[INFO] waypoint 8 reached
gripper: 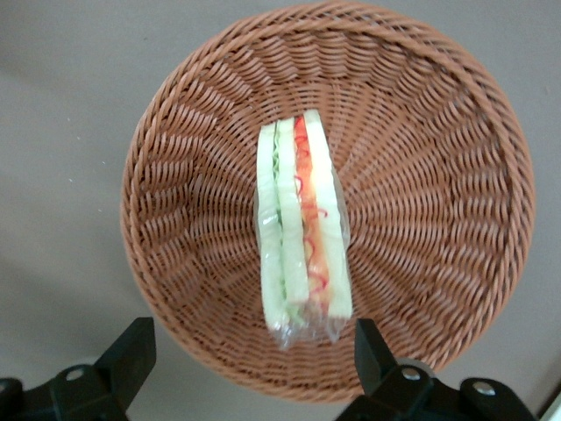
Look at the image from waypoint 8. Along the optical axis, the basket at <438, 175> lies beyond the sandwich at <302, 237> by 79mm.
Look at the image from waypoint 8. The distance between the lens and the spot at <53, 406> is 93mm.
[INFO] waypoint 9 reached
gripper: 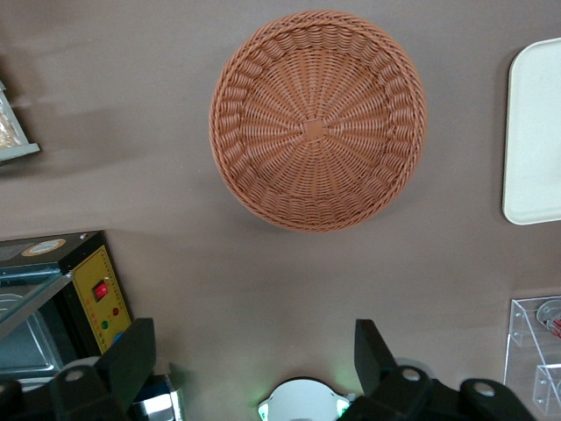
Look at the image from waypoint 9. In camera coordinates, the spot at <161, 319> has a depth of 652mm.
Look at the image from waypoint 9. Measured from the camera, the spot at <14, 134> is 513mm away.
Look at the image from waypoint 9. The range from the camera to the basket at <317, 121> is 496mm.
